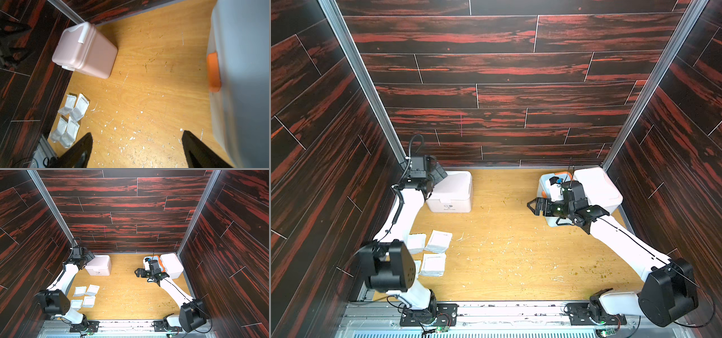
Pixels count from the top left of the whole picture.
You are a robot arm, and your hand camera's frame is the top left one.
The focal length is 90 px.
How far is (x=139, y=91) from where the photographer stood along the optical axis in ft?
1.066

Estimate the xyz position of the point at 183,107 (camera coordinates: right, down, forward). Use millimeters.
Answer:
(123, 58, 246)

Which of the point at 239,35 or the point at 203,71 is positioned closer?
the point at 239,35

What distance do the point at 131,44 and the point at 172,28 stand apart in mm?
169

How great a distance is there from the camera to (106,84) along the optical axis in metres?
0.421

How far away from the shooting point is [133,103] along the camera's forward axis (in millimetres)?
323

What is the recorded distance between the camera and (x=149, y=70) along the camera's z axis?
32.8 cm

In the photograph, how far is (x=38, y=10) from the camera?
513mm

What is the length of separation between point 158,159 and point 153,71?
0.232 m

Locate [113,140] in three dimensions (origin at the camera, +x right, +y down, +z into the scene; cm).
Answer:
(-7.7, 18.3, 32.4)

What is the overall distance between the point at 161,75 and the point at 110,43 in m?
0.251

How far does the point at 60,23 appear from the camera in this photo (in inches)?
23.47

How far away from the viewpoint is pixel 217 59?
124 mm

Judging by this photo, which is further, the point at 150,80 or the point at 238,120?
the point at 150,80

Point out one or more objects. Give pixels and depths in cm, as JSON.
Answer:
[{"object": "blue-white kit", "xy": [240, 72], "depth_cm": 9.8}]

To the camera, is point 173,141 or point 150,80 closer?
point 173,141

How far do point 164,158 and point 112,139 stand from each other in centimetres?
17.8

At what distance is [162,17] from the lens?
36.3 centimetres
